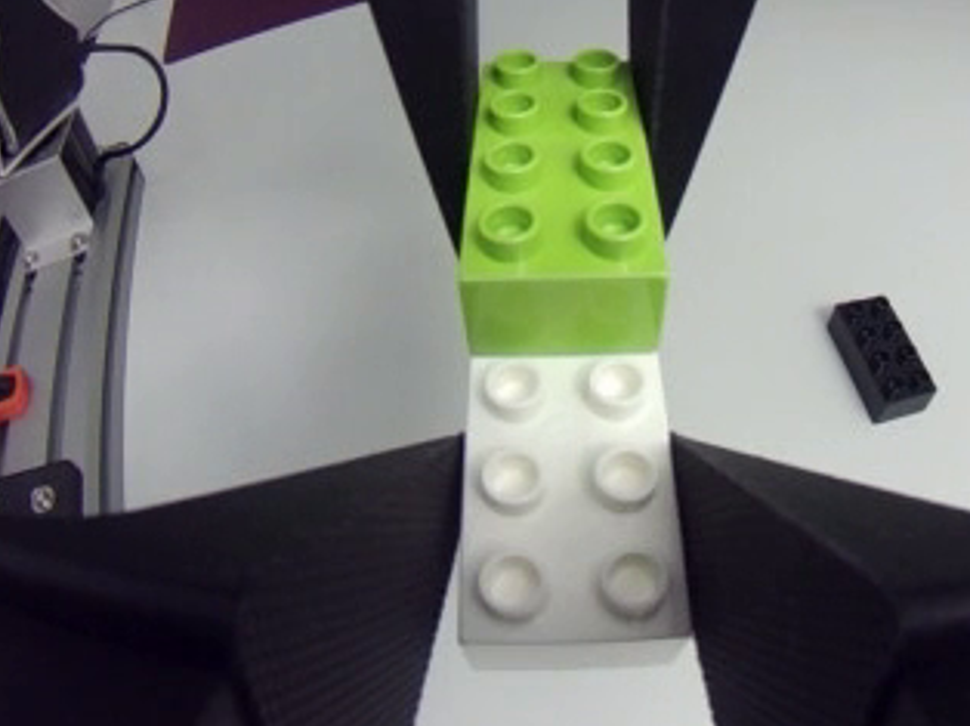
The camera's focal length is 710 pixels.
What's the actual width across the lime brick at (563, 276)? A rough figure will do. 3 centimetres or so.
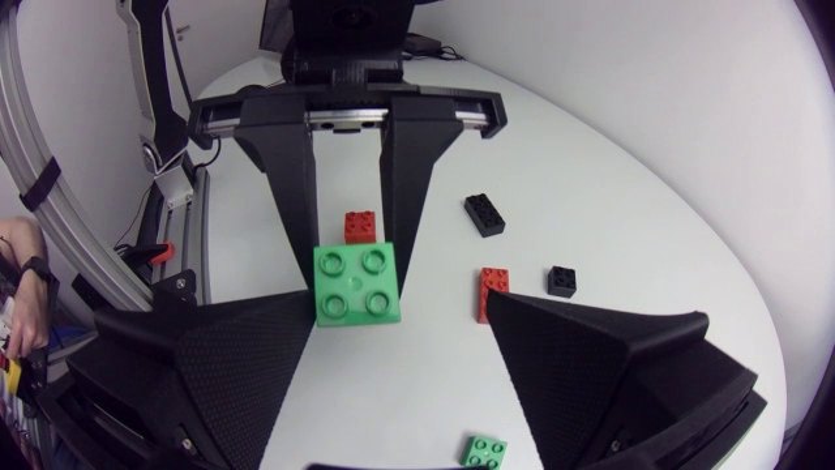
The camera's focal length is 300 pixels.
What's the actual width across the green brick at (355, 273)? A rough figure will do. 3 centimetres or so.
